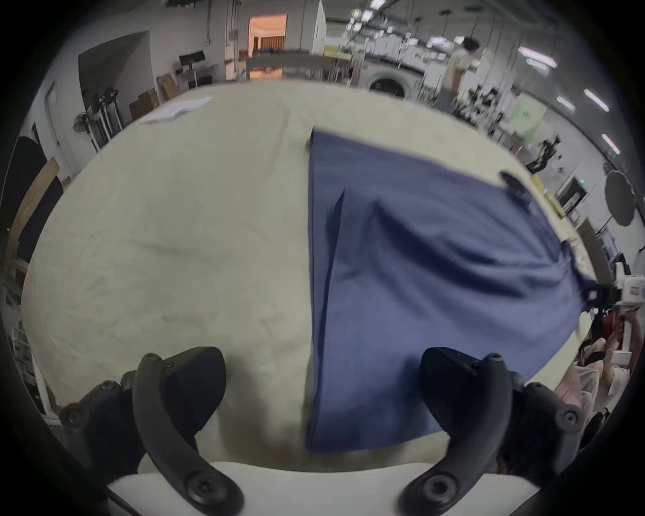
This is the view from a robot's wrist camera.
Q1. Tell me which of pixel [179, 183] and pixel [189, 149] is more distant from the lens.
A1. pixel [189, 149]

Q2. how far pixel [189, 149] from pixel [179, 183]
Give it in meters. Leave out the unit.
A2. 0.086

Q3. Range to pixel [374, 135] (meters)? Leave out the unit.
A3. 0.267

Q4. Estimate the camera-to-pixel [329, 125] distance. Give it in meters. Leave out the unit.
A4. 0.265

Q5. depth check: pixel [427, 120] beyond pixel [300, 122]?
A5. yes

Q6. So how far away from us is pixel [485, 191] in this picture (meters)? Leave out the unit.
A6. 0.240

